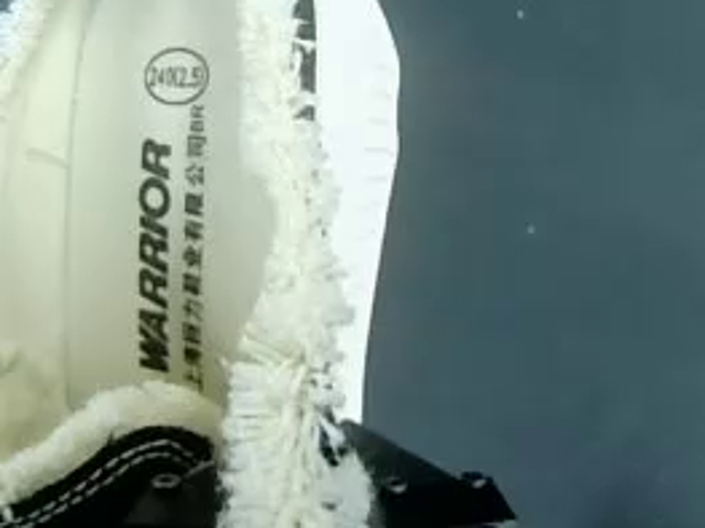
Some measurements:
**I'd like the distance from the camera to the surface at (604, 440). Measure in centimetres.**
Around 24.6 cm.

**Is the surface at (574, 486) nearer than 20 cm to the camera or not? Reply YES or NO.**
NO.

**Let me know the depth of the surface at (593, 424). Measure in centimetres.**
Around 24.7 cm.

